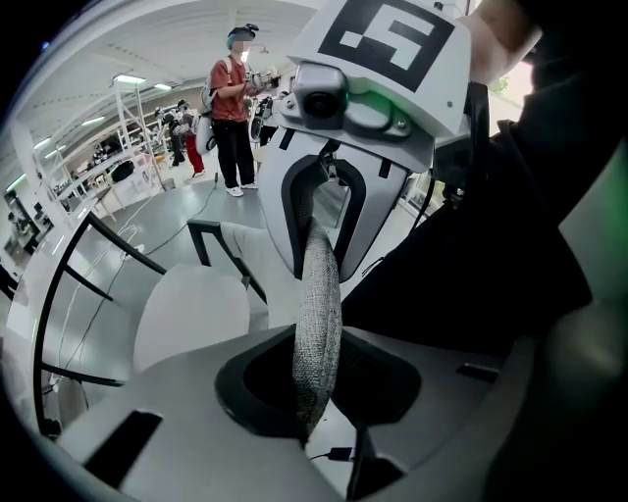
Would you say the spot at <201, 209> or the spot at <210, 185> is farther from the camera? the spot at <210, 185>
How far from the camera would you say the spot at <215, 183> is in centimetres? around 178 cm
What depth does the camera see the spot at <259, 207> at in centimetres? around 151 cm
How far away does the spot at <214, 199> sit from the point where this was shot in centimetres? around 152 cm
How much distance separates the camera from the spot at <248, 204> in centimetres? around 152 cm
